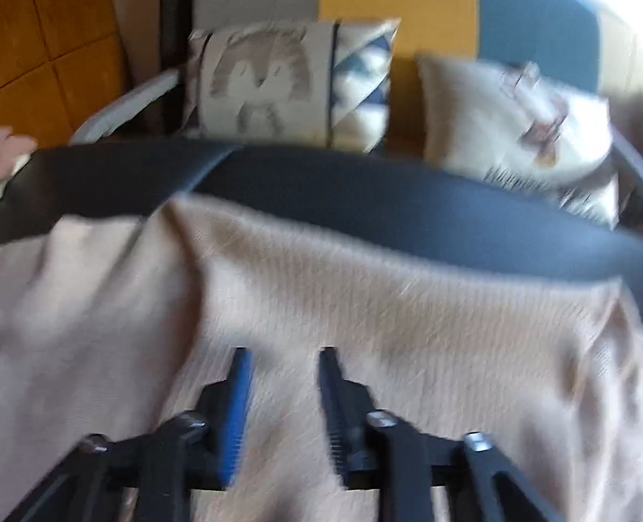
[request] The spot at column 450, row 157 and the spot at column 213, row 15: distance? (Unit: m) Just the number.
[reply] 0.709
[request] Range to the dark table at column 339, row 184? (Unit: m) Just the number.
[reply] 0.284
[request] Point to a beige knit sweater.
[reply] column 339, row 302
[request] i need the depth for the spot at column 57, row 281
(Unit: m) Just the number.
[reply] 0.181
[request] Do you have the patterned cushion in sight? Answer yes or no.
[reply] Yes
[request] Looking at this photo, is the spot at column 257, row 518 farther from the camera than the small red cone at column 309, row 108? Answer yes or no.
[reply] No small red cone in view
